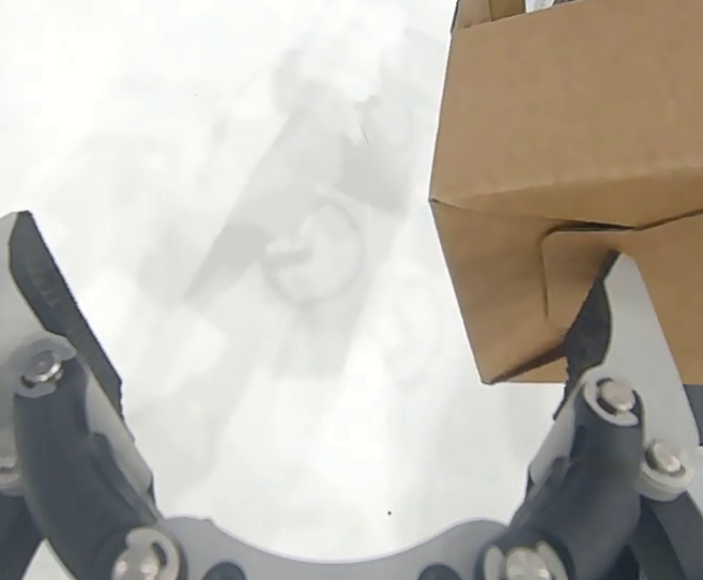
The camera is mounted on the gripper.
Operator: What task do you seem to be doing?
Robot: My open gripper is next to a cardboard box, but the exact task isn't clear.
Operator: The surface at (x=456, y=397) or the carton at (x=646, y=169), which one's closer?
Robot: The carton at (x=646, y=169).
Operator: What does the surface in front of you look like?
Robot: White, with faint reflections or shadows.
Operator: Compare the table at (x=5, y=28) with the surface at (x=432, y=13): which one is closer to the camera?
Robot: The table at (x=5, y=28).
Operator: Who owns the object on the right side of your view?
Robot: I can't tell from the photo.
